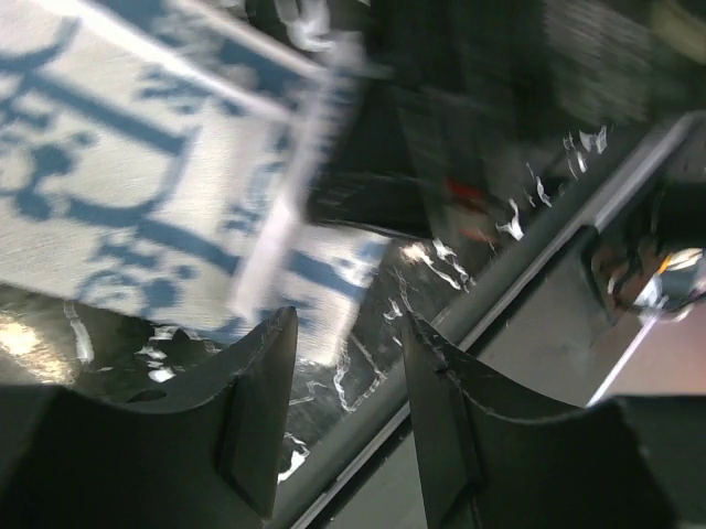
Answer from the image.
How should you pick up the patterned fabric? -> Pinch a loose edge or fold between your fingers and lift it gently.
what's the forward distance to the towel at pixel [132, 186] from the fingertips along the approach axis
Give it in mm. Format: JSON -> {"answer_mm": 62}
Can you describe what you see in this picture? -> A blue and white patterned cloth lies beside a dark object on a dark marbled surface, with two black gripper fingers in front.
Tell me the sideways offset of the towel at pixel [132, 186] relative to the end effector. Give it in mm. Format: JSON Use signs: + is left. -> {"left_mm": 93}
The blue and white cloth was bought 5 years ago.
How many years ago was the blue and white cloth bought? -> It was bought 5 years ago.
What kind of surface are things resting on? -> A dark, glossy marbled surface with white veins
